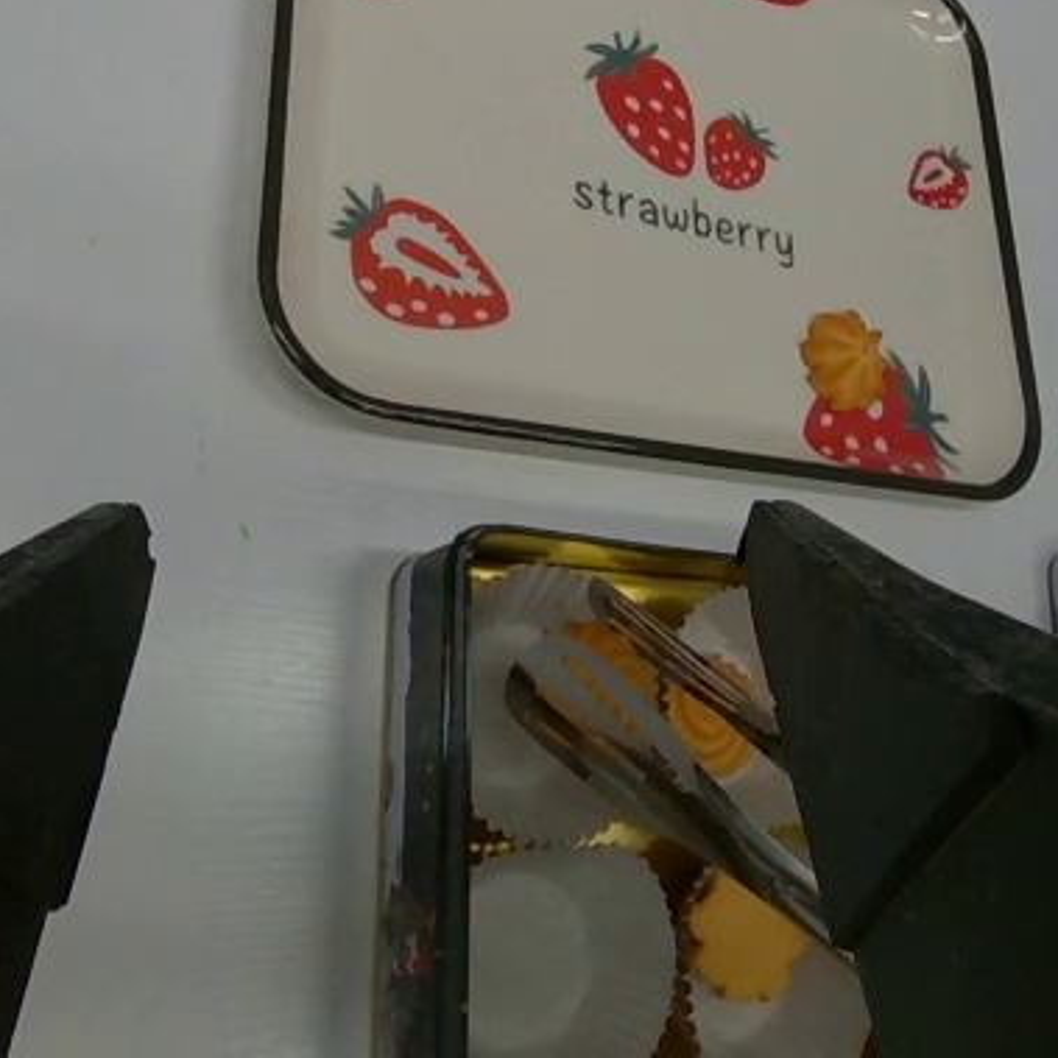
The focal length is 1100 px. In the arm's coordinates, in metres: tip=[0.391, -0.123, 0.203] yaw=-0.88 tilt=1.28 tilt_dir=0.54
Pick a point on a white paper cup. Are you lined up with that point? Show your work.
White paper cup: pixel (570, 930)
Where the gripper would land if it went straight down: (175, 671)
Error right in the picture ≈ 0.126 m
Error up in the picture ≈ -0.073 m
Picture right, in the arm's axes = (cos(yaw), sin(yaw)) = (cos(-0.88), sin(-0.88)) = (0.637, -0.771)
Picture up, in the arm's axes = (-sin(yaw), cos(yaw)) = (0.771, 0.637)
Move = error right × picture right + error up × picture up = 0.126 × (0.637, -0.771) + (-0.073) × (0.771, 0.637) = (0.024, -0.144) m
Goal = tip + move = (0.391, -0.123) + (0.024, -0.144) = (0.415, -0.267) m
Distance to move = √(0.024² + (-0.144)²) = 0.146 m
Lined up (within 0.02 m)? 0.146 ≥ 0.02, so no
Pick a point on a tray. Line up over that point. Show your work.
Tray: pixel (582, 171)
Where the gripper would land if it went straight down: (175, 671)
Error right in the picture ≈ 0.133 m
Error up in the picture ≈ 0.192 m
Picture right, in the arm's axes = (cos(yaw), sin(yaw)) = (cos(-0.88), sin(-0.88)) = (0.637, -0.771)
Picture up, in the arm's axes = (-sin(yaw), cos(yaw)) = (0.771, 0.637)
Move = error right × picture right + error up × picture up = 0.133 × (0.637, -0.771) + 0.192 × (0.771, 0.637) = (0.233, 0.020) m
Goal = tip + move = (0.391, -0.123) + (0.233, 0.020) = (0.624, -0.103) m
Distance to move = √(0.233² + 0.020²) = 0.234 m
Lined up already (within 0.02 m)? 0.234 ≥ 0.02, so no
